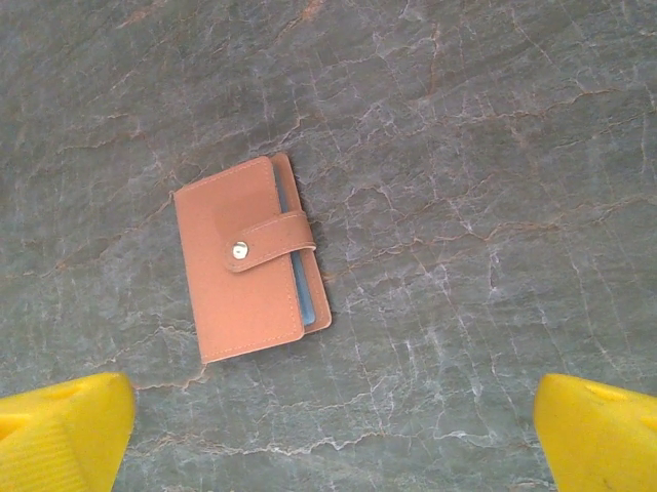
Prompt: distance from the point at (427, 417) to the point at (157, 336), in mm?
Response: About 179 millimeters, straight-line.

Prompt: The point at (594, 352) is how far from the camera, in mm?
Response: Its depth is about 164 millimeters.

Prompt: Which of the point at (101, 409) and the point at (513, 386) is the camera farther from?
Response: The farther one is the point at (513, 386).

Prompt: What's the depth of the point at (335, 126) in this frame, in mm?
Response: Looks like 230 millimeters.

